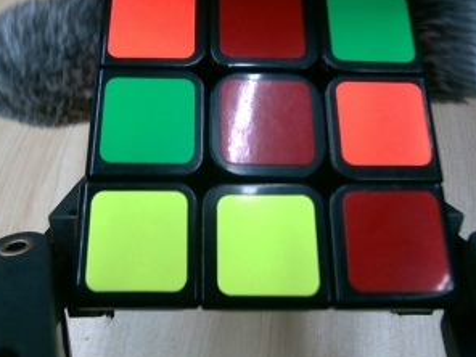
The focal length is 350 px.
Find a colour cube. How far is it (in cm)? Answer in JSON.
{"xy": [266, 145], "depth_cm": 7.4}
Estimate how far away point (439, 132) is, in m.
0.188
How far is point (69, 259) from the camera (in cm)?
7.6
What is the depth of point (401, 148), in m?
0.074
